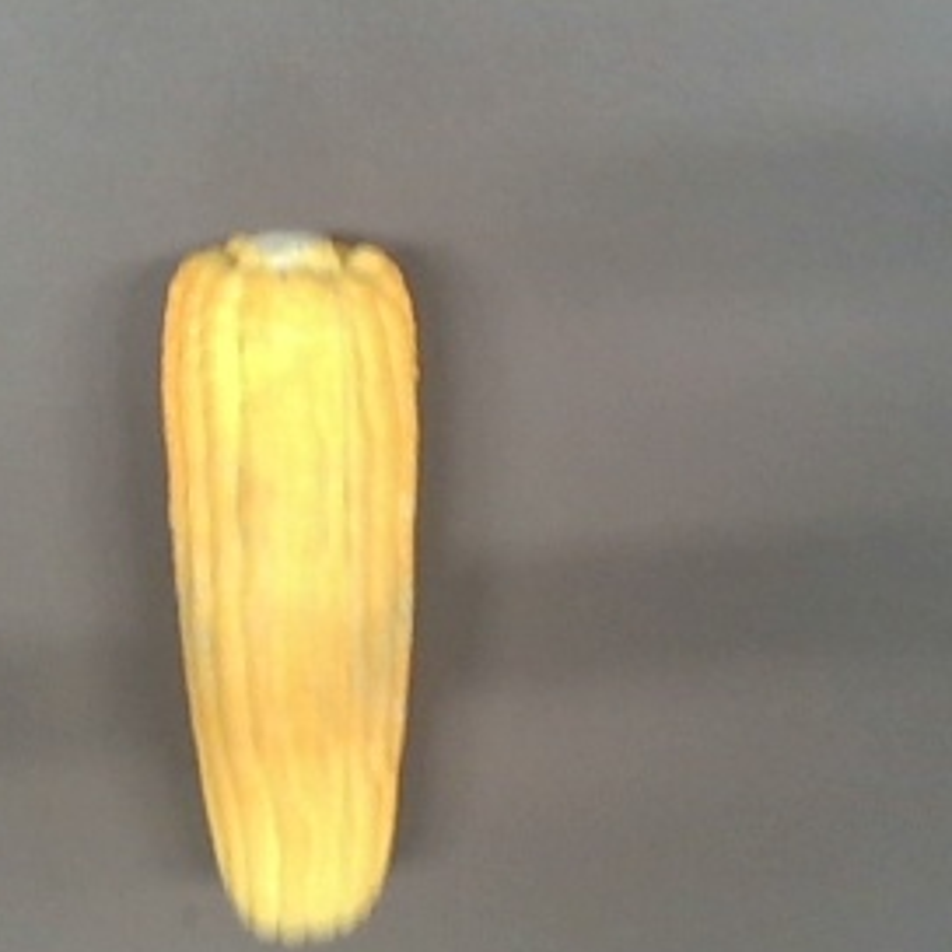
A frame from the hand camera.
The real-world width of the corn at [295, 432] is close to 2 in.
